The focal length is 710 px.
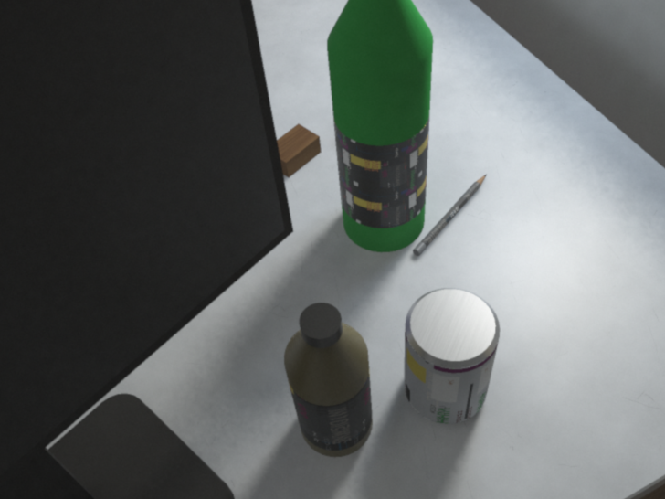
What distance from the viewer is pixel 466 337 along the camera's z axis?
55.5cm

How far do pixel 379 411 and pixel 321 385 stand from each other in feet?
0.454

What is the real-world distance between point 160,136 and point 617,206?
1.755 feet

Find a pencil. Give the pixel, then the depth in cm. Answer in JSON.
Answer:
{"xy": [448, 217], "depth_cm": 76.0}

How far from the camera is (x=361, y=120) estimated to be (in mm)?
607

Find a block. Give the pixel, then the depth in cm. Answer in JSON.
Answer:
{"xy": [298, 149], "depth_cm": 81.5}

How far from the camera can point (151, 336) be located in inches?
19.97

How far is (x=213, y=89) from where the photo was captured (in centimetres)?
42.5

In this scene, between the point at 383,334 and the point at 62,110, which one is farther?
the point at 383,334

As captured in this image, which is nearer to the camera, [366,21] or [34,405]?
[34,405]

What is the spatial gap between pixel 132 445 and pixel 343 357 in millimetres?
233

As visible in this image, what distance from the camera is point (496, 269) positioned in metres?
0.726

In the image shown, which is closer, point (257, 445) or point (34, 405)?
point (34, 405)

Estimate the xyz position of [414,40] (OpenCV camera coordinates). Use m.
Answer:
(0.064, -0.165, 0.563)

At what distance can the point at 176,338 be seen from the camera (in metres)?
0.702

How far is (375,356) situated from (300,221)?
0.612 ft

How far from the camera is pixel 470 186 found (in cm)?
78.4

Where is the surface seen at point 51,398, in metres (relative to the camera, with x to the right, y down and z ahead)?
(-0.181, 0.096, 0.460)

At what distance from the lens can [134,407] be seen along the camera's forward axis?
0.649 m

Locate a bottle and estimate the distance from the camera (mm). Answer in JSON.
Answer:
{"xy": [381, 111], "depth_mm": 595}
